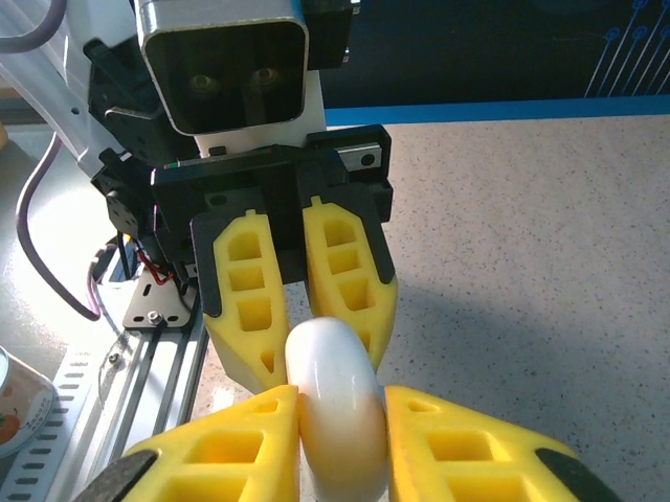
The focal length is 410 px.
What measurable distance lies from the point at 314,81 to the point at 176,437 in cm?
13.2

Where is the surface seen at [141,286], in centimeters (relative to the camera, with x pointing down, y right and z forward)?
(3.3, -20.6, 43.1)

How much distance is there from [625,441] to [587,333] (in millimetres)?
96

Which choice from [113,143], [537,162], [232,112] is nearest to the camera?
[232,112]

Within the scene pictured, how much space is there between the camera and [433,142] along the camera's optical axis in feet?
1.895

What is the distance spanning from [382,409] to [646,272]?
45.1 centimetres

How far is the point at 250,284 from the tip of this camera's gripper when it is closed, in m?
0.058

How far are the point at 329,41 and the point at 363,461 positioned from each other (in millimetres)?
116

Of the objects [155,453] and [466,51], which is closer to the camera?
[155,453]

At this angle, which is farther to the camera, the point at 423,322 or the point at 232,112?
the point at 423,322

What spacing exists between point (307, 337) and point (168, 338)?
34.2 centimetres

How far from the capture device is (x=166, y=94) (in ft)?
0.372

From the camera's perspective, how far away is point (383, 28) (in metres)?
0.577

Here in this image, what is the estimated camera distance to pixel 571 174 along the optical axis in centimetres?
52.0

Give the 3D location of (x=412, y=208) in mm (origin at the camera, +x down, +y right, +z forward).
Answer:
(-56, 92, 496)

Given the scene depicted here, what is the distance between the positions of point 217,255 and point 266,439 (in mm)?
79

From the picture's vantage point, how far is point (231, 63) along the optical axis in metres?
0.110

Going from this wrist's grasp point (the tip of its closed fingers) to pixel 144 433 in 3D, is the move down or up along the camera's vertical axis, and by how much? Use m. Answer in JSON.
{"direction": "down", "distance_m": 0.115}

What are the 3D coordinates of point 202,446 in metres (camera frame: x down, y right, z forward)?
(0.032, -0.023, 0.069)

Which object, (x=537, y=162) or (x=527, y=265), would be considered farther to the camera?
(x=537, y=162)

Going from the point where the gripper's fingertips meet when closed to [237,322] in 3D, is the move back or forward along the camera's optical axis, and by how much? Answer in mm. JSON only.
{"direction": "forward", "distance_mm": 32}

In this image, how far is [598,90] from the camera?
63.9 centimetres

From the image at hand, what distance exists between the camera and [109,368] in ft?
1.246

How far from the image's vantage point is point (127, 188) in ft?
1.108

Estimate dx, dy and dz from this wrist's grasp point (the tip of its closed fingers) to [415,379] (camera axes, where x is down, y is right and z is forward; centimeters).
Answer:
(7.4, 6.7, 26.6)

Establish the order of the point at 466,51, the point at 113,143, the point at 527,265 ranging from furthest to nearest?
1. the point at 466,51
2. the point at 527,265
3. the point at 113,143

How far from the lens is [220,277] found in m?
0.131
